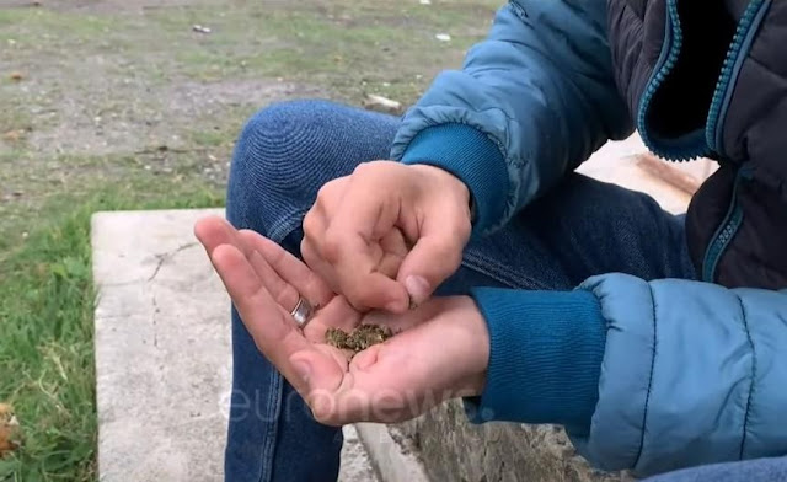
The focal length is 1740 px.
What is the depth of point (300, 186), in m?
1.24
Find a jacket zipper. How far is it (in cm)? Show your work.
Location: (723, 233)
Opposite edges: (705, 280), (747, 170)
Apparent span = √((747 - 705)² + (280 - 170)²) = 118 px
True span ≈ 8.0 cm
Distance = focal length × true span / apparent span = 1740 × 8.0 / 118 = 118.0 cm
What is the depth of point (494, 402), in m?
1.07
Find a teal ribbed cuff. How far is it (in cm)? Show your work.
Location: (540, 357)
Opposite edges: (536, 422), (545, 292)
Apparent span = √((545 - 536)² + (422 - 292)²) = 130 px
True span ≈ 8.0 cm
Distance = focal length × true span / apparent span = 1740 × 8.0 / 130 = 107.1 cm
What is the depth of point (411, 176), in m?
1.15
